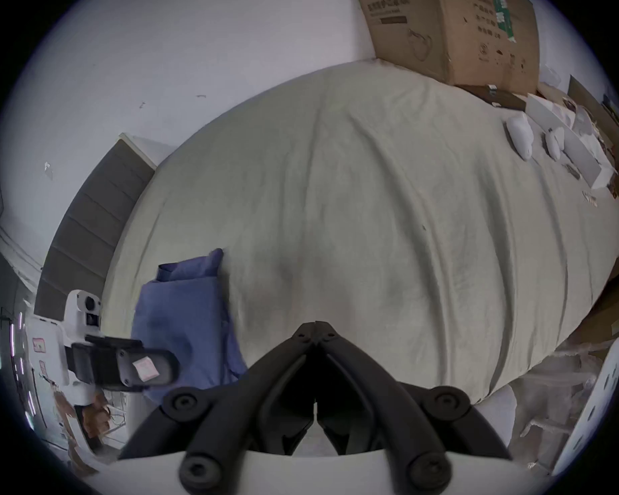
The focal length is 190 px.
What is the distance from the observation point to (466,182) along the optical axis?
176 mm

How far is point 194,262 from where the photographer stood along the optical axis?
0.860 feet

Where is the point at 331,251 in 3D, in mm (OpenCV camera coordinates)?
(23, 4, 202)

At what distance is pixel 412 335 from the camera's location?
5.46 inches

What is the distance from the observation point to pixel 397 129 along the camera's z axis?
0.256 meters

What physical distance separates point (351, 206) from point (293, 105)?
0.444 meters

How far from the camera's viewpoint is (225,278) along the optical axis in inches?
9.36

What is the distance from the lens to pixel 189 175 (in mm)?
487

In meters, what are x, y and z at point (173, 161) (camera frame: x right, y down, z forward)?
(-0.675, -0.423, 0.725)

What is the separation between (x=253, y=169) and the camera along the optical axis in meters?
0.336

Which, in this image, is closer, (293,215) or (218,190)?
(293,215)

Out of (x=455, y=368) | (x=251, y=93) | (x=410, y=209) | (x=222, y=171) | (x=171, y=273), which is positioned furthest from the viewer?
(x=251, y=93)

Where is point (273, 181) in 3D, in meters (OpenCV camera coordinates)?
(-0.058, -0.107, 0.293)

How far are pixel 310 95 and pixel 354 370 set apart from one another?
64.4 cm

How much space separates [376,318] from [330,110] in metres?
0.428

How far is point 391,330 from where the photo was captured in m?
0.148

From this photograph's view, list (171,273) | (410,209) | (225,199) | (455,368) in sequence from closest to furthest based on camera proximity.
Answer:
(455,368) < (410,209) < (171,273) < (225,199)

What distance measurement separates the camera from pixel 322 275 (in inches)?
7.63

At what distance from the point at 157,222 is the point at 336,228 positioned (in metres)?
0.521

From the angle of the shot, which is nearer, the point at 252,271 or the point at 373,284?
the point at 373,284

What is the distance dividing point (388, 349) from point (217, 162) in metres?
0.534

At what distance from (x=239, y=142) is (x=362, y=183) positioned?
38.8cm

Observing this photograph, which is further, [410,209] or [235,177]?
[235,177]
